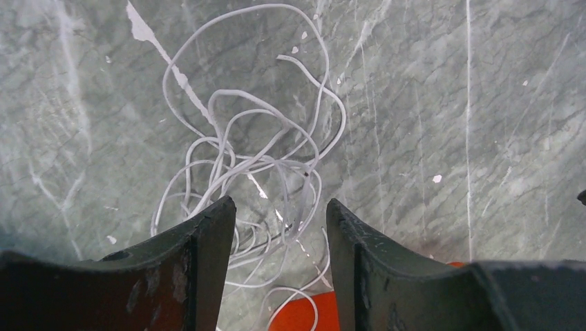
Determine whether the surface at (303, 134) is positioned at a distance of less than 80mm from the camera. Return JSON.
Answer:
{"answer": false}
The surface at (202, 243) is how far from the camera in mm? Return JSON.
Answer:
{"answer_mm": 90}
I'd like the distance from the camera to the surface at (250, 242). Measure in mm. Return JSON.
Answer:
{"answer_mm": 216}
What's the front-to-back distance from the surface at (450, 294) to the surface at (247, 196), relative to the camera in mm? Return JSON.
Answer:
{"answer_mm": 170}
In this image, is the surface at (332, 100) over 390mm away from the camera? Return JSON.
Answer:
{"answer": false}
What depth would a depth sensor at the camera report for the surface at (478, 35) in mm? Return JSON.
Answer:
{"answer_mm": 209}
